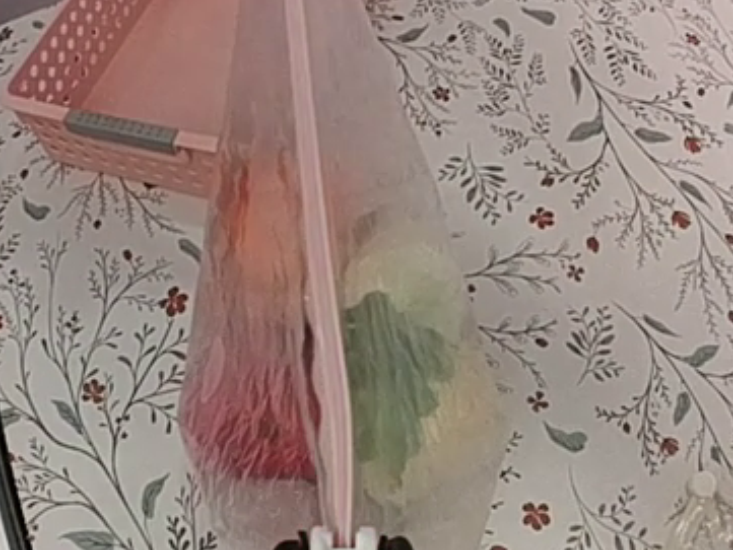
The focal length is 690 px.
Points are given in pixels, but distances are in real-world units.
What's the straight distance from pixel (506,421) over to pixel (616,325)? Around 9.7 cm, point to point.
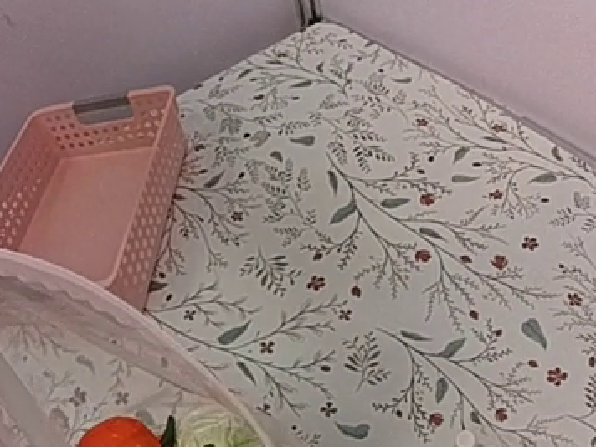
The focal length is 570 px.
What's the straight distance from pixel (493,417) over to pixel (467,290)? Around 12.5 cm, point to point.
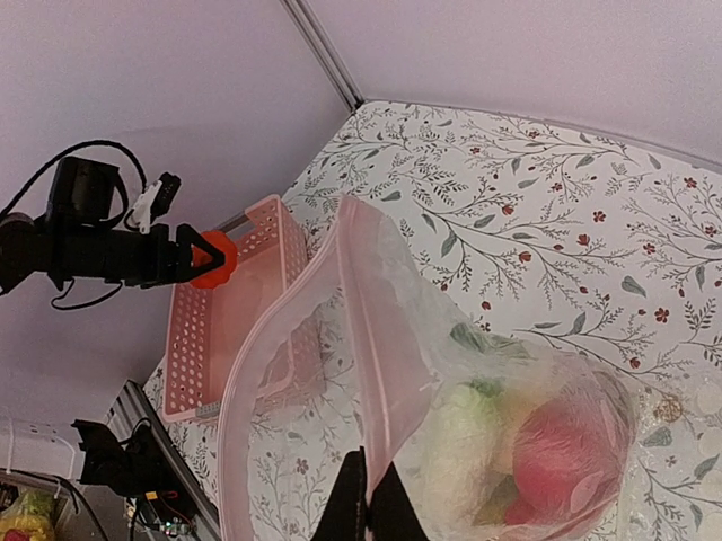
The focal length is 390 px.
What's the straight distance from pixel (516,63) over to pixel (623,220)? Around 26.8 cm, point to point.
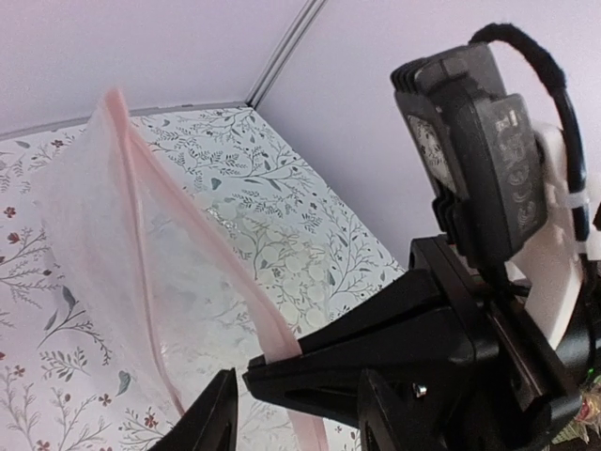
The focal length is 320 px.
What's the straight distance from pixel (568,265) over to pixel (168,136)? Around 58.6 cm, point to point.
